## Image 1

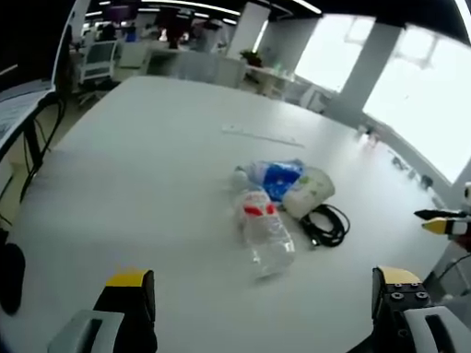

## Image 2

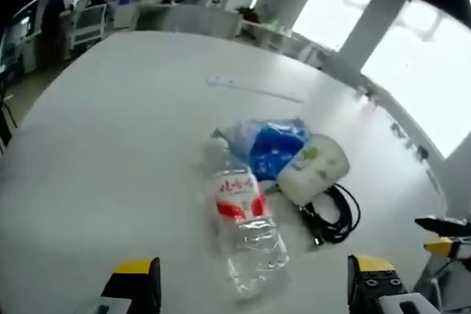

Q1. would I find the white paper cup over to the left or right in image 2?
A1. right

